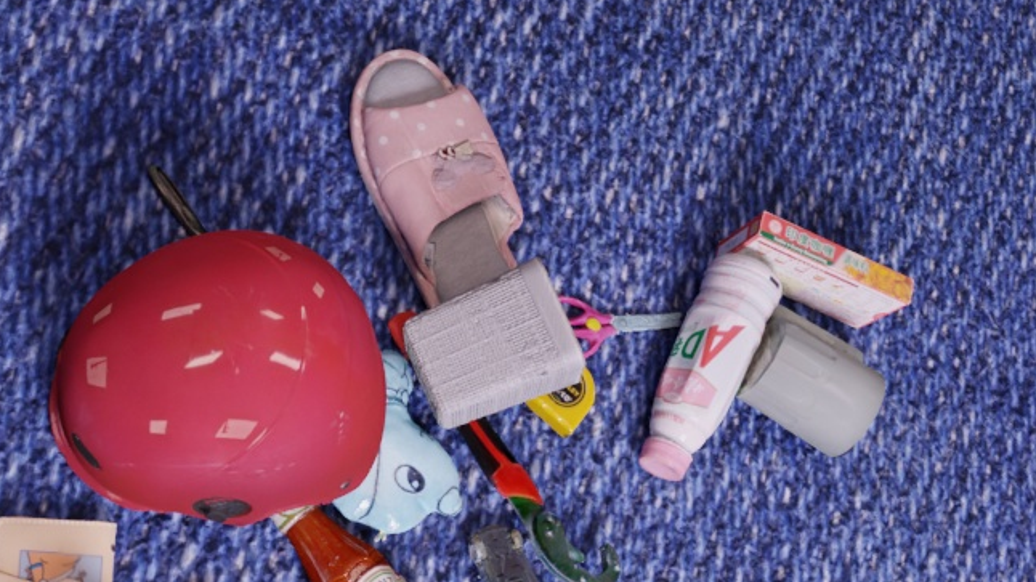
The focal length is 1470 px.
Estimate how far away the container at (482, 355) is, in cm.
110.8
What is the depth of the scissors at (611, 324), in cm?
123.6
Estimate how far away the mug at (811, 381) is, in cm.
126.5
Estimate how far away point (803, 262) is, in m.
1.267
